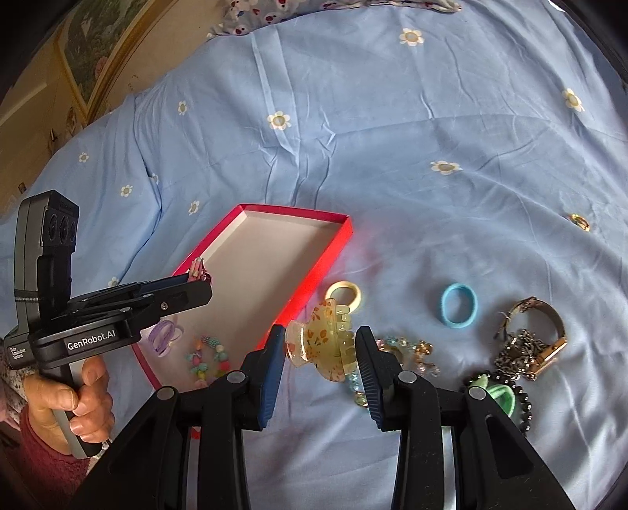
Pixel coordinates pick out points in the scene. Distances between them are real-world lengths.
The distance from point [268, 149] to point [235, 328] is 38 centimeters.
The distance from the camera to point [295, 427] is 16 centimeters.
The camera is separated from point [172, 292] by 14 centimeters.
